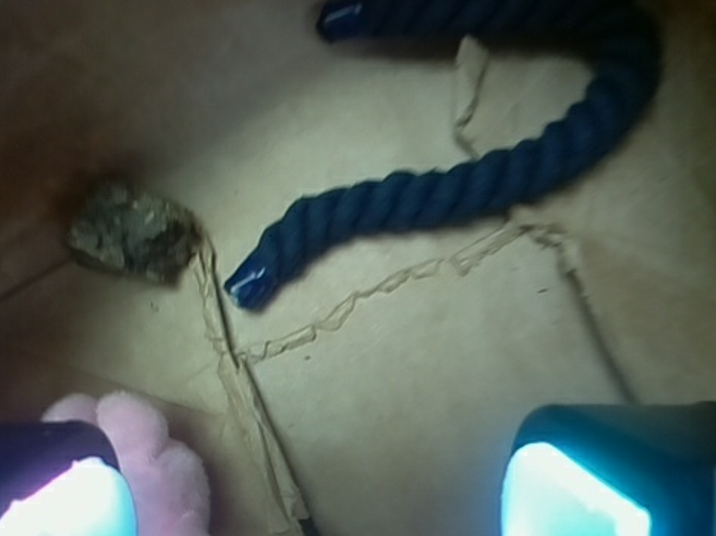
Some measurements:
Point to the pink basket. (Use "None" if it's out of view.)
None
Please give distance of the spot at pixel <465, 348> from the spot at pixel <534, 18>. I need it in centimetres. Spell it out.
ten centimetres
